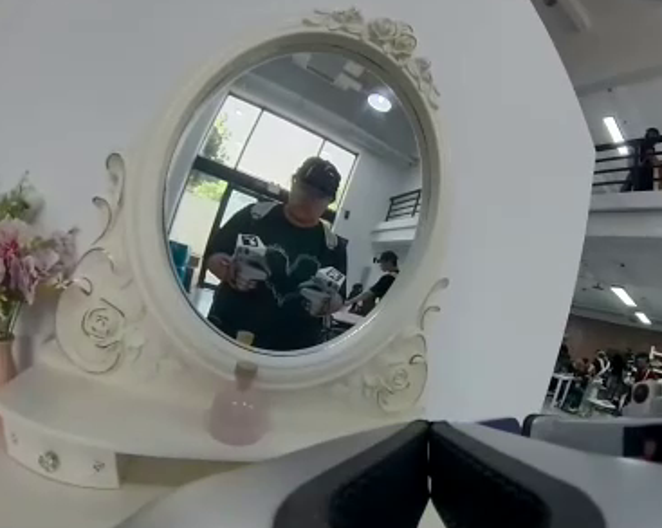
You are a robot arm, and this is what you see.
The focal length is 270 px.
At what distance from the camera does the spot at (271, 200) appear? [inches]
It's roughly 18.5 inches from the lens.
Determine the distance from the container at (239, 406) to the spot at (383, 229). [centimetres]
39.1 centimetres
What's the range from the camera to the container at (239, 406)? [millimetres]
Roughly 356 millimetres from the viewpoint.
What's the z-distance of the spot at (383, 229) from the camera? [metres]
Looks like 0.531 metres.
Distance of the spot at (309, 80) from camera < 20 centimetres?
no
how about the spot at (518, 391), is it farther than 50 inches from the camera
no
